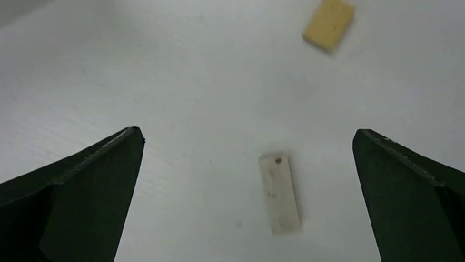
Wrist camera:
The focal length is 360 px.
Query: To move the beige eraser near <329, 20> farther from the frame's centre, would a right or left pan of the camera help?
Result: left
Query: For the beige eraser near <329, 20> to be kept by the crop, which half of the frame should be trimmed off, right or left?
Result: left
